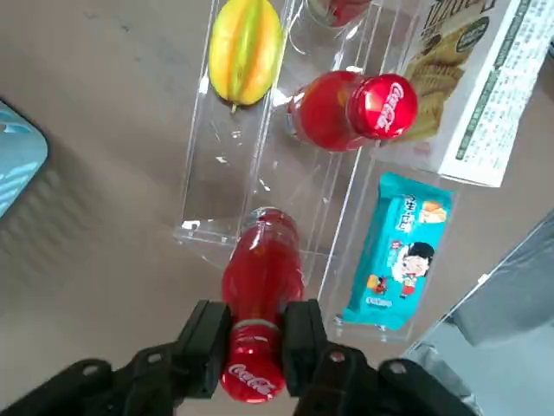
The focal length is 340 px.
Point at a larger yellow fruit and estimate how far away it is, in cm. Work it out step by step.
Pixel: (244, 48)
Edges: (209, 55), (280, 55)
Span in pixels = 280 - 209 = 71 px
Actual span ~ 7.1 cm
Distance from the camera = focal length * actual span / span in pixels = 340 * 7.1 / 71 = 34.0 cm
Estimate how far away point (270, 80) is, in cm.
34.0
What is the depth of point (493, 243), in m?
0.46
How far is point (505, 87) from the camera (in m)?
0.15
